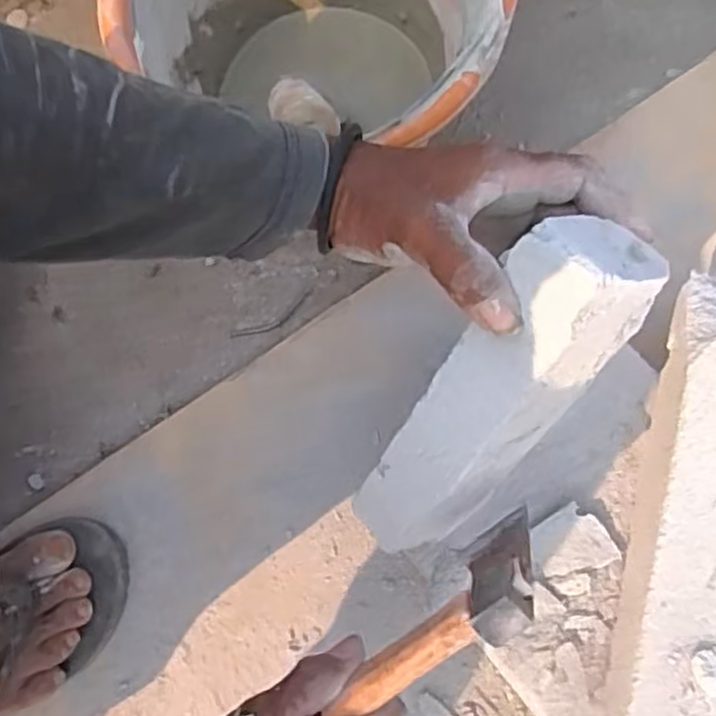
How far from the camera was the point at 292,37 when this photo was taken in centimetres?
60.5

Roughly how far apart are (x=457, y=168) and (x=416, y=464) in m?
0.146

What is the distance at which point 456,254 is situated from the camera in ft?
1.005

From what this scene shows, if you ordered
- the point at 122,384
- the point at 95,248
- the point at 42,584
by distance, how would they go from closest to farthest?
1. the point at 95,248
2. the point at 42,584
3. the point at 122,384

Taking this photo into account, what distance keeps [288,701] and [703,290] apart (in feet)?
1.142

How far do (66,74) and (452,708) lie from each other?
1.437 feet

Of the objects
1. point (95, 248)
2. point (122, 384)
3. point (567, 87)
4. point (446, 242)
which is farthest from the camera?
point (567, 87)

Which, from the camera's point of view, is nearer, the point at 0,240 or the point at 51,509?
the point at 0,240

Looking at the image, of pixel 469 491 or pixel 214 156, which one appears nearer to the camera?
pixel 214 156

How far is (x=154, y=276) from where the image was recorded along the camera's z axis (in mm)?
600

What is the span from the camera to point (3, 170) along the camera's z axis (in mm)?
291

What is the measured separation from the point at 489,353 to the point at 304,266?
0.955 feet

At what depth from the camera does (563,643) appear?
0.422m

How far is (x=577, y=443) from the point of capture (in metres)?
0.459

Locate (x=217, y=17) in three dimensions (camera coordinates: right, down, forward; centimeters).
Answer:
(-10.6, -25.7, 56.6)

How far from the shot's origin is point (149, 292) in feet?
1.965

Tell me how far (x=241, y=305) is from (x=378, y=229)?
11.09 inches

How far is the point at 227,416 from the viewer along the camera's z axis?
55.3cm

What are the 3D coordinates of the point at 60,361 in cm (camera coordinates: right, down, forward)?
(-23.8, 0.3, 58.6)

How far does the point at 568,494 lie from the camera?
0.452 m

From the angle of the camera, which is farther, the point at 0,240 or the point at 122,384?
the point at 122,384

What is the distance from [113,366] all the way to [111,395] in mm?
25

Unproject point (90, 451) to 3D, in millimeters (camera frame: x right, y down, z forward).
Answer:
(-204, 72, 557)
